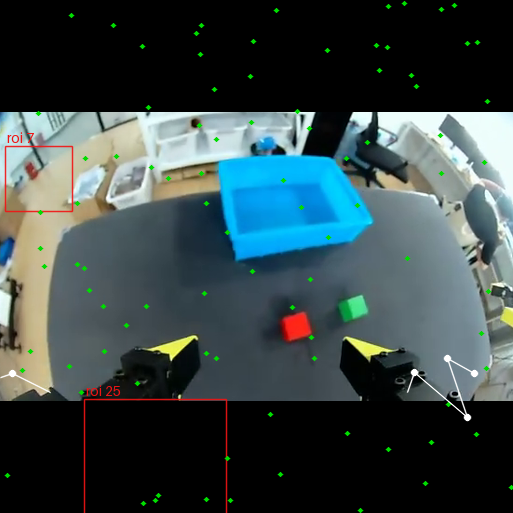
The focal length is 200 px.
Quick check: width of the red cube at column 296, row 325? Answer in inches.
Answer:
I'd estimate 1.5 inches.
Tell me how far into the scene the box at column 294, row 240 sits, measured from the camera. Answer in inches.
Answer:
Roughly 11.3 inches.
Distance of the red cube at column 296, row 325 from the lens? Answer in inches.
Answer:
9.6 inches.
